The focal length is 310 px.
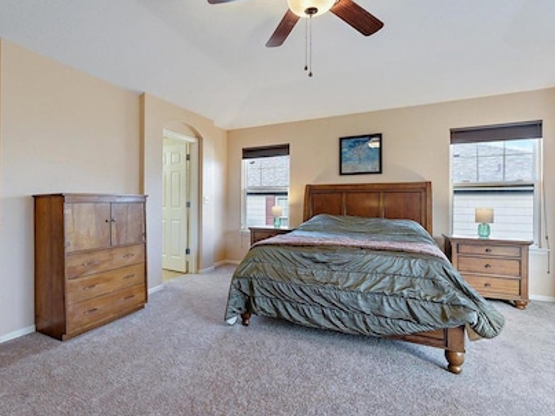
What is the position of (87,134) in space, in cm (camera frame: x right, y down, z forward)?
(-216, -83, 314)

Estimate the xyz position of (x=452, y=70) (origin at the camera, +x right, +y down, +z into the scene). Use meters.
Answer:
(1.97, -1.61, 4.11)

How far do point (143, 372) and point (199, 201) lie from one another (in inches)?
128

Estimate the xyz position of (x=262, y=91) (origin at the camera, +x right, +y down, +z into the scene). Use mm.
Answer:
(-311, -1773, 4766)

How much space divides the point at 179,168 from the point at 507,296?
4.66m

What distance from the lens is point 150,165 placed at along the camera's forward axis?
3.88m

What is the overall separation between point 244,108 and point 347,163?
1.88 metres

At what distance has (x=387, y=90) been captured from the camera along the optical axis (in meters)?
4.54

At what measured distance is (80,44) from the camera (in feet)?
8.95

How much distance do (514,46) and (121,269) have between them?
4.63 m

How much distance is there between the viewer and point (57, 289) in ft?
7.80

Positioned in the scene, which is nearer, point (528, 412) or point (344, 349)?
point (528, 412)

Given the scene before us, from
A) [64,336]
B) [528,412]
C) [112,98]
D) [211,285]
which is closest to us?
[528,412]

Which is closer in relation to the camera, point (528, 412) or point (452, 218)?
point (528, 412)

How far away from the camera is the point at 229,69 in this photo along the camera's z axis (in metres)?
3.97

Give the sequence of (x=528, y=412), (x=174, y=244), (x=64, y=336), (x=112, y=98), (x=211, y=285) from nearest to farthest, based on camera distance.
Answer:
(x=528, y=412) → (x=64, y=336) → (x=112, y=98) → (x=211, y=285) → (x=174, y=244)

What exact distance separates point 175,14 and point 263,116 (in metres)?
2.61

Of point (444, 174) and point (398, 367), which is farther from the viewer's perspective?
point (444, 174)

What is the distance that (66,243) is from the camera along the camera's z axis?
2.37 m

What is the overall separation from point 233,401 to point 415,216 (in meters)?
3.67

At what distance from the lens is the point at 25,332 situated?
240 centimetres

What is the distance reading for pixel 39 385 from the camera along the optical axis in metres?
1.71

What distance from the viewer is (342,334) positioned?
2.85 metres
